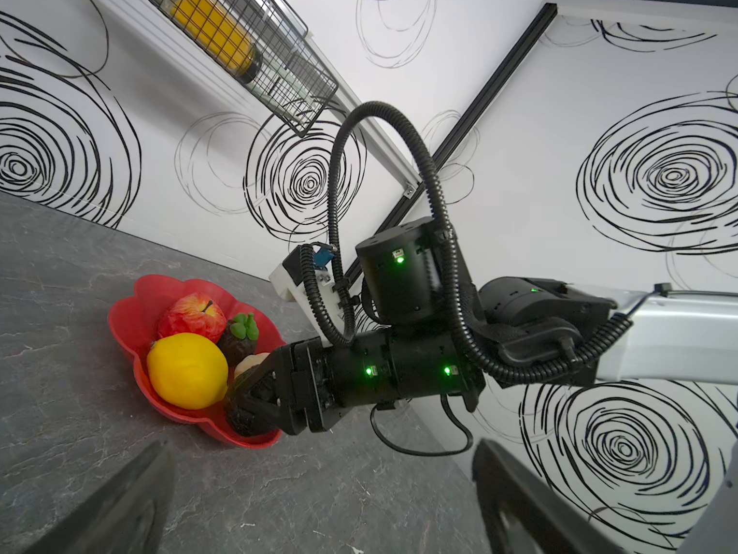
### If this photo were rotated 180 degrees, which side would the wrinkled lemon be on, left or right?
right

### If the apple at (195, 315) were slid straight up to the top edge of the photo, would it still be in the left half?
yes

